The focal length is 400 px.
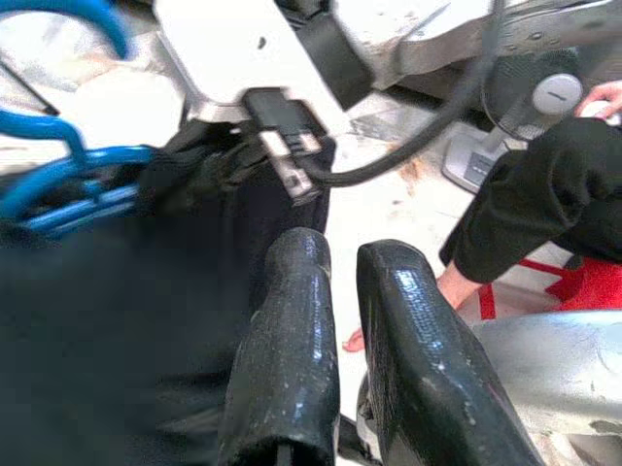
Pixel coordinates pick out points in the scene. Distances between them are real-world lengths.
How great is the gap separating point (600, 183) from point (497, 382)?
0.717 metres

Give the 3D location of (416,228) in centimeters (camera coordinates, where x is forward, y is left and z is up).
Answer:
(109.2, -28.2, 1.3)

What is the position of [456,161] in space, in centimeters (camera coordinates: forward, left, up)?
(123.4, -44.5, 22.6)

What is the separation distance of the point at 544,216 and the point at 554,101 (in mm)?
255

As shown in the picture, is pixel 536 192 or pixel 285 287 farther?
pixel 536 192

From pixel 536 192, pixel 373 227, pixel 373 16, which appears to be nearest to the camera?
pixel 373 16

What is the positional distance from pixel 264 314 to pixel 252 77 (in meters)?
0.115

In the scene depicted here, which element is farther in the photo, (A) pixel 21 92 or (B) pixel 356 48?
(A) pixel 21 92

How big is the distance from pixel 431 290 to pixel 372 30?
0.495ft

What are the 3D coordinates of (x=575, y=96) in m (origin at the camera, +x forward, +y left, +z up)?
(0.743, -0.496, 0.261)

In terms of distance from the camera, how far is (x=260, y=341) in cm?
6.2

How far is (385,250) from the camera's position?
8.1 cm

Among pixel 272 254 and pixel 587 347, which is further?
pixel 587 347

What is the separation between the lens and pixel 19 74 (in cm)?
113.1

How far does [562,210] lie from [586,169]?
0.074 m

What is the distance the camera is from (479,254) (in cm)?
75.7

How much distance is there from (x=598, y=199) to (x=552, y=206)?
101 mm

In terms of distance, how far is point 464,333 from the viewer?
2.56 inches

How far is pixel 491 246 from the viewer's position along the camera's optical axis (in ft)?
2.415

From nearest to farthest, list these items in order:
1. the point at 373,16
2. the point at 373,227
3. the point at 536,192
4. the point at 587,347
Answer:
the point at 373,16
the point at 587,347
the point at 536,192
the point at 373,227

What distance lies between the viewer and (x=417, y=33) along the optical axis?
0.182 meters

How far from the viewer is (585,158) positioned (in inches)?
24.37

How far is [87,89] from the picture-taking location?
3.772 ft
